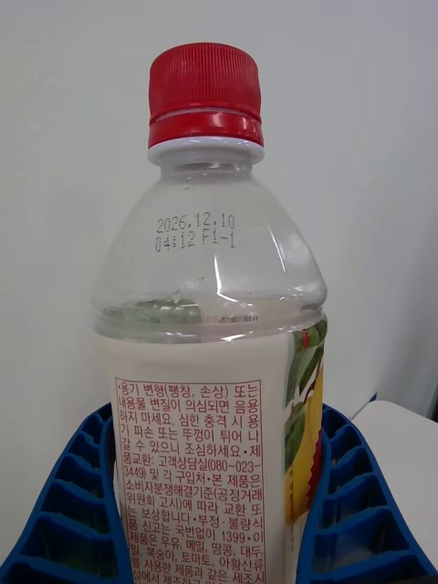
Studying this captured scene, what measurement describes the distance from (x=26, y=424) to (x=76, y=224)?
13.2 centimetres

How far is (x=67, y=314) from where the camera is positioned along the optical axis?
0.220m

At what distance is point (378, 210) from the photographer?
470 mm

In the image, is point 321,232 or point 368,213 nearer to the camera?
point 321,232

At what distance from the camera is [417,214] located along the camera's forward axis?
0.567m

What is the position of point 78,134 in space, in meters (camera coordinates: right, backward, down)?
(-0.077, -0.197, -0.088)

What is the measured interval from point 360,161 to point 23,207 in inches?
13.99

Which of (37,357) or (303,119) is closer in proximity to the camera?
(37,357)

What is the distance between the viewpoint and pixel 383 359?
653 millimetres

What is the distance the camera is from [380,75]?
0.382 metres

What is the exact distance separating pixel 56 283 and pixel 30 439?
10.6 centimetres

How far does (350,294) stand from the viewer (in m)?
0.486

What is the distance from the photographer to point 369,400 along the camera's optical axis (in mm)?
661

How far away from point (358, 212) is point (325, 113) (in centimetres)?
13.8

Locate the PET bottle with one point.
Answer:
(214, 320)

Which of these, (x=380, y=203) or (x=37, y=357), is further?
(x=380, y=203)

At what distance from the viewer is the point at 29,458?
23.3 centimetres

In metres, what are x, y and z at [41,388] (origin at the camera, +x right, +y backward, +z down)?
(-0.111, -0.225, 0.060)
